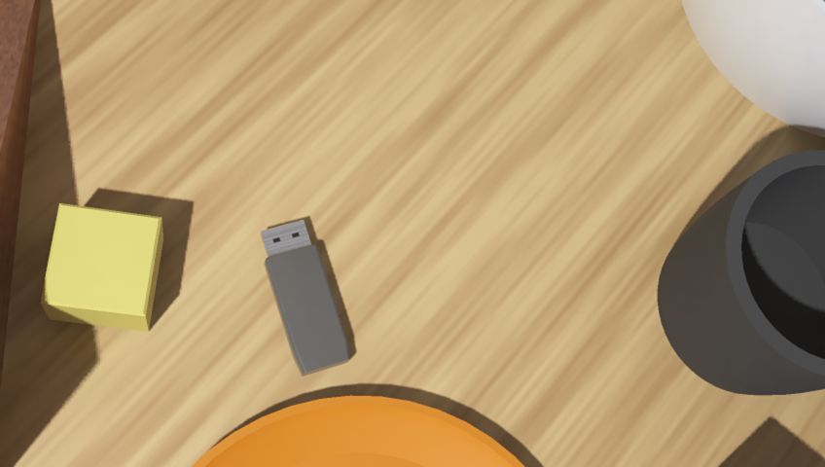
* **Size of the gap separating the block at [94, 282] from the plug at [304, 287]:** 3.0 centimeters
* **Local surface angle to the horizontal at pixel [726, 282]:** 89 deg
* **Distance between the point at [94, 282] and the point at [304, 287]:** 6.3 centimeters
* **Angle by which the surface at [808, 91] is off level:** 82 deg
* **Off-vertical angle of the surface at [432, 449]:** 60 deg
